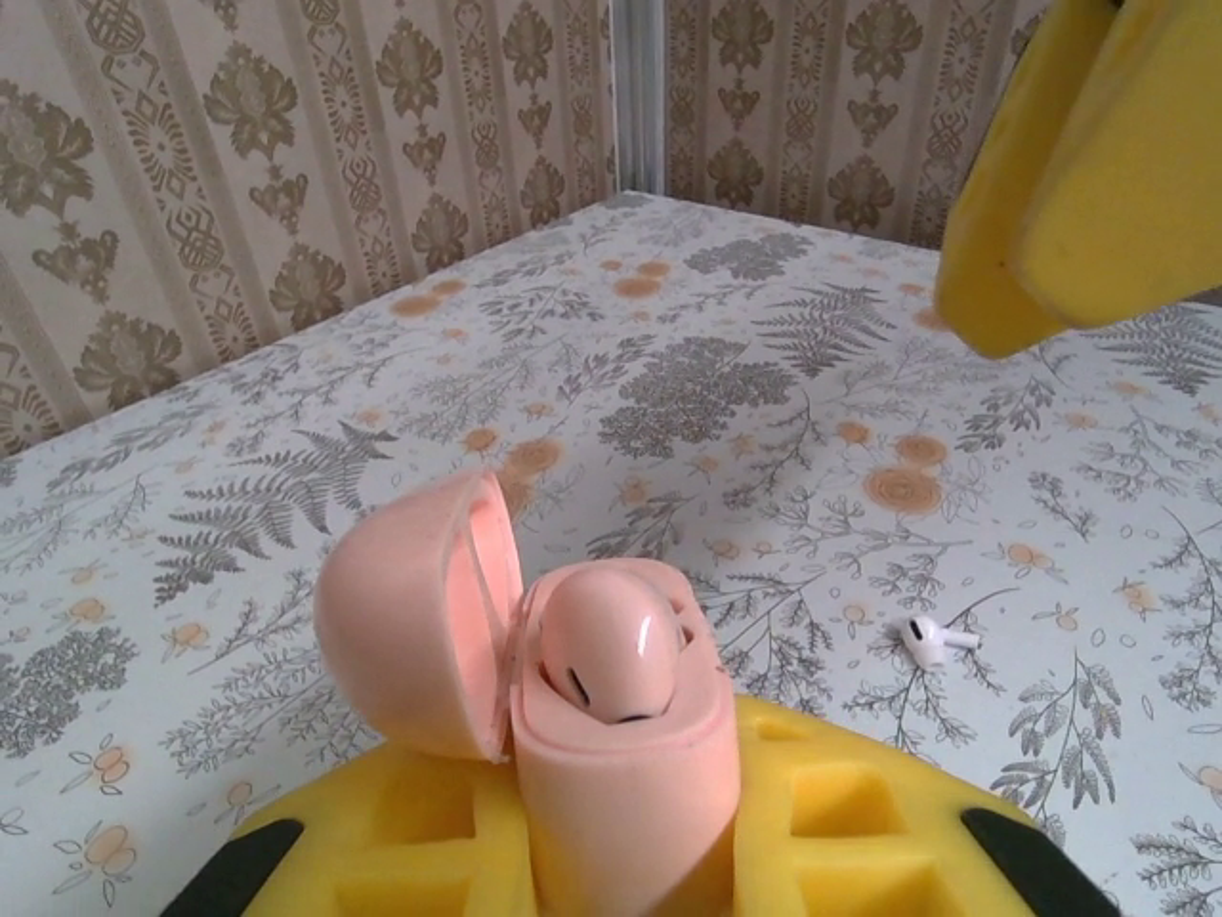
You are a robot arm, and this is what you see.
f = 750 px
Please say whether the pink charging case at <411, 612> appears left or right of the earbud in the photo. left
Is the measured width of the earbud below 0.03 m? True or false? True.
